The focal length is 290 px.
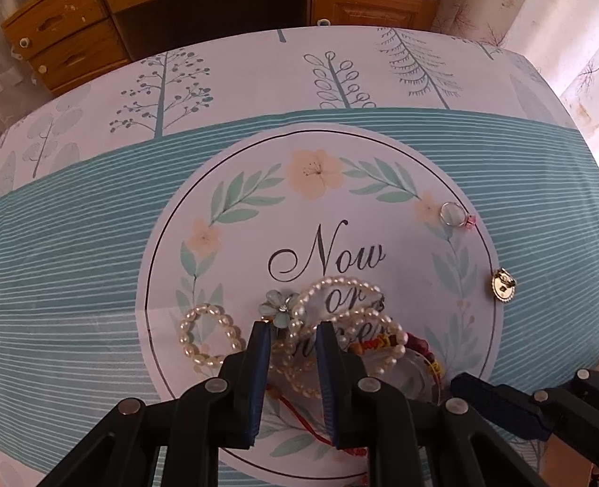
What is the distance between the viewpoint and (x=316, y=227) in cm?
14.8

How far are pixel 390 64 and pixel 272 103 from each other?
10.8 centimetres

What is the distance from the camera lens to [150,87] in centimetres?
18.4

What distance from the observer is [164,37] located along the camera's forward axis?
562 mm

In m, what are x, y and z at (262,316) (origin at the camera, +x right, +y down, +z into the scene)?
(-0.017, 0.035, 0.133)

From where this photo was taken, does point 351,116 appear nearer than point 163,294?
No

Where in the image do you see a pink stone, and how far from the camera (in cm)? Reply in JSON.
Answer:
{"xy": [455, 214], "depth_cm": 15.3}

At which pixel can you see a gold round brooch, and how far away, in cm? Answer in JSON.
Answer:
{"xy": [502, 285], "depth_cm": 13.5}

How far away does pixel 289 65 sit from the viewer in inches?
7.43

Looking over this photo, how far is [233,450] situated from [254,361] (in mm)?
67

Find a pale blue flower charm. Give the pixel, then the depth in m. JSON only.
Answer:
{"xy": [279, 309], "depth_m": 0.133}

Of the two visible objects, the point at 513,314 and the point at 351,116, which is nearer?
the point at 513,314

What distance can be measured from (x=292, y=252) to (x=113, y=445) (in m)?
0.115

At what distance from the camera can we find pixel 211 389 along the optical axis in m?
0.074

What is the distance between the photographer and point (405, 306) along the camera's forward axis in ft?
0.446

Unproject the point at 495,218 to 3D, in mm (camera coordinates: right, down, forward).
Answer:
(124, -17, 153)

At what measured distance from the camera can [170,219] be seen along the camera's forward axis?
0.149 meters

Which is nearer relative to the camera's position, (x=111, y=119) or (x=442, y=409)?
(x=442, y=409)

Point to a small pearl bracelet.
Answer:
(205,337)

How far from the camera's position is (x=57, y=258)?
14.0 centimetres

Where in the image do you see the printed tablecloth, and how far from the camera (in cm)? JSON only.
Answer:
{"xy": [66, 285], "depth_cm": 13.5}

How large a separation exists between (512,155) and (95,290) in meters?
0.298
